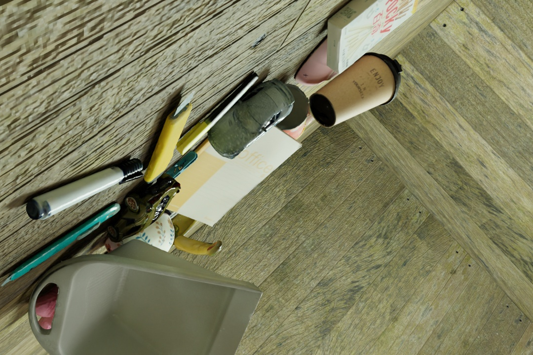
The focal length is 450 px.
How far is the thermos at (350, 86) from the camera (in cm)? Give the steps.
Opposite edges: (318, 122), (397, 61)
Real size parallel to the image plane ≈ 16.3 cm
Size in pixels = √((397 − 318)² + (122 − 61)²) = 100 px
Depth = focal length × real size ÷ size in pixels = 450 × 16.3 ÷ 100 = 73.3 cm
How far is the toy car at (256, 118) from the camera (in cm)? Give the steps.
Opposite edges: (213, 148), (288, 88)
Real size parallel to the image plane ≈ 12.2 cm
Size in pixels = √((288 − 213)² + (148 − 88)²) = 96 px
Depth = focal length × real size ÷ size in pixels = 450 × 12.2 ÷ 96 = 57.2 cm
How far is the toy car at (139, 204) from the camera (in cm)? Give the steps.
Opposite edges: (110, 238), (172, 177)
Real size parallel to the image plane ≈ 11.8 cm
Size in pixels = √((172 − 110)² + (238 − 177)²) = 87 px
Depth = focal length × real size ÷ size in pixels = 450 × 11.8 ÷ 87 = 61.0 cm
